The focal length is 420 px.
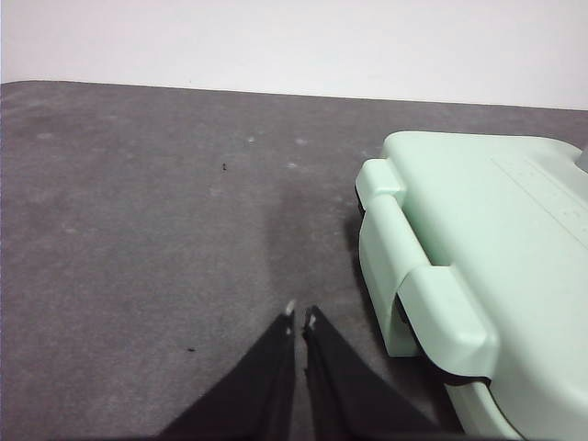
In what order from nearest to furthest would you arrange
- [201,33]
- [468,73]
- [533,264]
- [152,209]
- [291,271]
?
[533,264] → [291,271] → [152,209] → [201,33] → [468,73]

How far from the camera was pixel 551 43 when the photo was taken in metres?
0.695

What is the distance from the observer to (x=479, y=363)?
0.181 m

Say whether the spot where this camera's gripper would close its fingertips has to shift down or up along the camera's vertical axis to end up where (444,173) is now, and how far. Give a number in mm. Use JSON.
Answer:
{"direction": "up", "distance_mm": 62}

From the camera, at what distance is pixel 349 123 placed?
0.603 metres

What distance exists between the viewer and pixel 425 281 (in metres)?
0.204

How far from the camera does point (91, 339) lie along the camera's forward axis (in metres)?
0.251

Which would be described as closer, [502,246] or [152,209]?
[502,246]

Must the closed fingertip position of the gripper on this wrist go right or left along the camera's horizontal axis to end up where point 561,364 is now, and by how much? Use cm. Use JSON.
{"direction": "right", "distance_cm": 9.9}

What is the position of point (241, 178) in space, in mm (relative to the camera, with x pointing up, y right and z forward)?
(44, -63, 437)

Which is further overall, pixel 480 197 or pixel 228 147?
pixel 228 147

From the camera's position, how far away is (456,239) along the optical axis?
0.224 m

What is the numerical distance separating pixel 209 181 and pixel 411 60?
1.450 ft

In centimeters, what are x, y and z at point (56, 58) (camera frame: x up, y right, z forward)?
(24.5, -36.7, 62.9)

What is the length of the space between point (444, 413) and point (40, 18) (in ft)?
2.311

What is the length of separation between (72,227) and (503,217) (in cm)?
31.9

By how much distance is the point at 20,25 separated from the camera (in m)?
0.599

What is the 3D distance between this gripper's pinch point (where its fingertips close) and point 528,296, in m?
0.119

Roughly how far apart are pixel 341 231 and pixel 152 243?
158 millimetres

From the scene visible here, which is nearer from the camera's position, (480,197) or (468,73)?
(480,197)

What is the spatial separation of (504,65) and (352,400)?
0.776m

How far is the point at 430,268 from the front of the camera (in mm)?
211

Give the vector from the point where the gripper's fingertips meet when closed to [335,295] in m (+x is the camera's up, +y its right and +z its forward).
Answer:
(-0.024, 0.024, 0.176)

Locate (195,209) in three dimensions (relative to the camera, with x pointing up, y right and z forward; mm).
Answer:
(10, -96, 380)

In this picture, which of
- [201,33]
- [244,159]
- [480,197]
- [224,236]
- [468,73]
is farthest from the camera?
[468,73]

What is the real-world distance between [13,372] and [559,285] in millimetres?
284

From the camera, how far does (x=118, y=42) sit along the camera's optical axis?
62.7 cm
